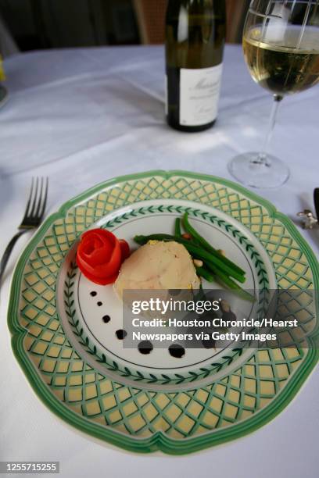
Input: Find the true width of the tomato rose garnish located at (x=101, y=255).
Output: 1.9 inches.
Input: Depth check: which is nearer the camera, the wine glass base or the tomato rose garnish located at (x=101, y=255)?
Output: The tomato rose garnish.
Input: For this image, determine the depth of the wine glass stem.
Output: 18.6 inches.
Input: As seen in the photo, which lies farther from the camera: the fork tines or the green bean located at (x=208, y=244)?
Output: The fork tines.
Input: What does the wine glass stem measure lengthwise?
Output: 3.3 inches.
Input: I'd like the real length of the wine glass base, please.
Output: 2.8 inches.
